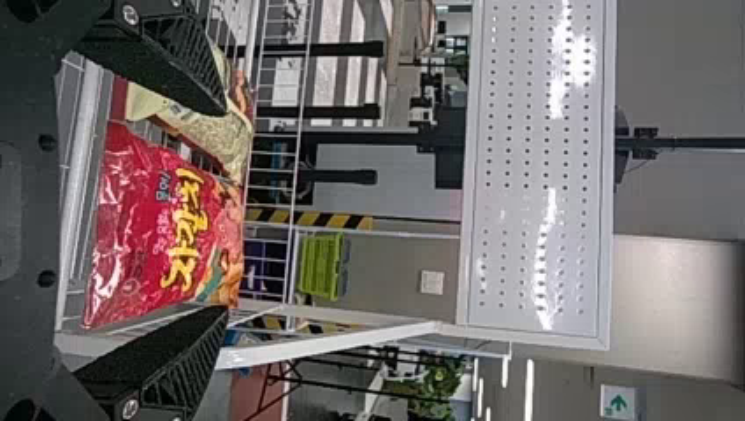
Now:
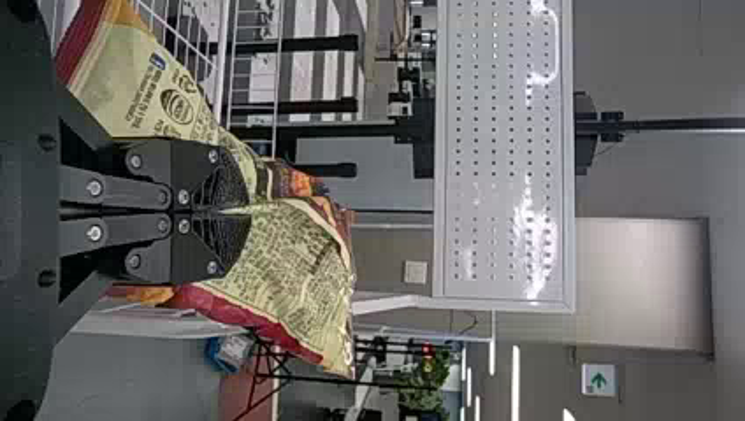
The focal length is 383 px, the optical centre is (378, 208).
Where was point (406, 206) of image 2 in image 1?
[425, 214]
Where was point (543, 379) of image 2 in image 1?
[560, 399]
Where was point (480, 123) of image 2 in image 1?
[513, 132]
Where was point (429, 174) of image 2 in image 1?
[451, 184]
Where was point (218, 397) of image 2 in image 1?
[229, 397]
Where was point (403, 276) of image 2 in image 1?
[419, 285]
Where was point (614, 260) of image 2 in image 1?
[640, 280]
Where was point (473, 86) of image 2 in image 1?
[507, 94]
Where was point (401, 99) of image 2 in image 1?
[423, 104]
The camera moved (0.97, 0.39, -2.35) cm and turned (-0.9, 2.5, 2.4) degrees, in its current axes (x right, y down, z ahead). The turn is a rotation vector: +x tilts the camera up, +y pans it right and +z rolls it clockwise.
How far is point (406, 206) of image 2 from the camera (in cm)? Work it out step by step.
Same point in image 1: (425, 214)
Lens distortion: small
Corrected for the turn = (425, 214) rotated by (0.9, -2.5, -2.4) degrees = (408, 206)
Parallax in x = 408 - 406 = 2 px, too small to triangulate
Depth by eye ~ 224.9 cm
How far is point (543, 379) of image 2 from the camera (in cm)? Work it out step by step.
Same point in image 1: (560, 399)
Lens distortion: small
Corrected for the turn = (560, 399) rotated by (0.9, -2.5, -2.4) degrees = (546, 381)
Parallax in x = 546 - 543 = 3 px, too small to triangulate
Depth by eye ~ 288.8 cm
